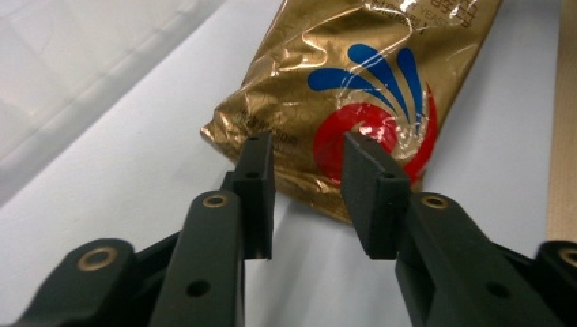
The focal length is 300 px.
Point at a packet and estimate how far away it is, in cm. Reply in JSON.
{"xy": [361, 64], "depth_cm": 11.3}
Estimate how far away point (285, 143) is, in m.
0.115
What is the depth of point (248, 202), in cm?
7.9
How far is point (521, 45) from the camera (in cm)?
19.3
